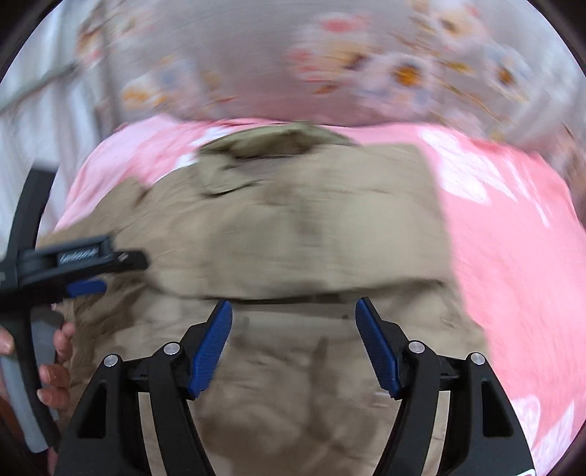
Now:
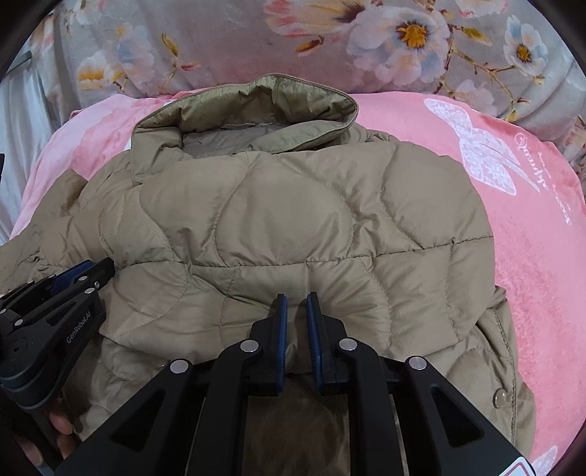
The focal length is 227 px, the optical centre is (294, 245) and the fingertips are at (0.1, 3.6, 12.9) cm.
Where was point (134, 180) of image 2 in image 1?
[201, 189]
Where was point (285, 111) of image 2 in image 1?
[310, 147]
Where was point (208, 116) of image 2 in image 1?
[256, 148]
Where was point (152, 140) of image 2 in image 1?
[213, 161]
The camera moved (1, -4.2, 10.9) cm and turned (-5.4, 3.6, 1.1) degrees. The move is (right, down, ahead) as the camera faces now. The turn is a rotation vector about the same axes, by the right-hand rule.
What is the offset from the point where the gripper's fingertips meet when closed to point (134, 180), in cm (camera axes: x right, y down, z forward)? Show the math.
Match in image 1: (201, 189)
Lens distortion: too large to triangulate
Depth by eye ≈ 19.4 cm
Right of the camera ≈ -17.4 cm
Down from the camera ≈ -7.2 cm
Offset = (right, down, depth) - fingertips = (-17.4, -7.2, 19.4) - (0.1, 3.6, 12.9) = (-17.5, -10.8, 6.5) cm
Would closing now pinch that exact spot? no
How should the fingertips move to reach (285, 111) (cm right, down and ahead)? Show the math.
Match in image 1: (310, 147)
Lens distortion: too large to triangulate
Depth by eye ≈ 22.2 cm
Right of the camera ≈ -1.0 cm
Down from the camera ≈ -15.1 cm
Offset = (right, down, depth) - fingertips = (-1.0, -15.1, 22.2) - (0.1, 3.6, 12.9) = (-1.1, -18.7, 9.3) cm
Would closing now pinch that exact spot? no
